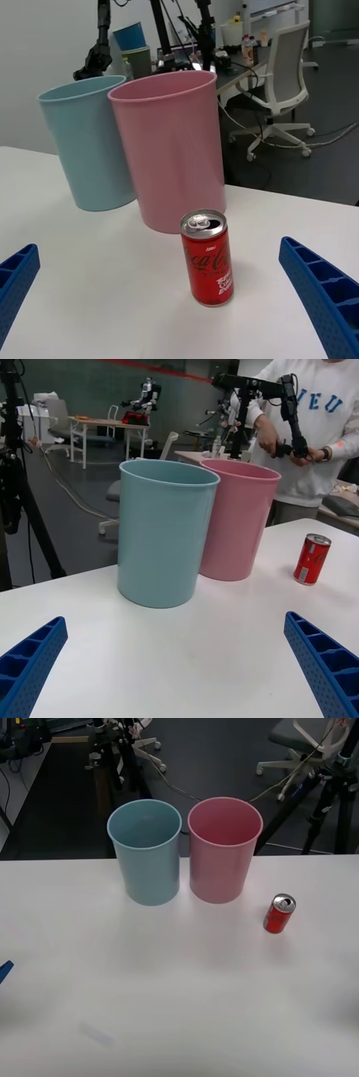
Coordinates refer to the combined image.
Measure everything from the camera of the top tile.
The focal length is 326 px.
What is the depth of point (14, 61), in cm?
165.8
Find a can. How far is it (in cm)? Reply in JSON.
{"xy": [207, 259], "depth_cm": 34.4}
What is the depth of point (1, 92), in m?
1.620
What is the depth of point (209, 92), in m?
0.444
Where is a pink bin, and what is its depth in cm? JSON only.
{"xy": [170, 149], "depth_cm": 44.6}
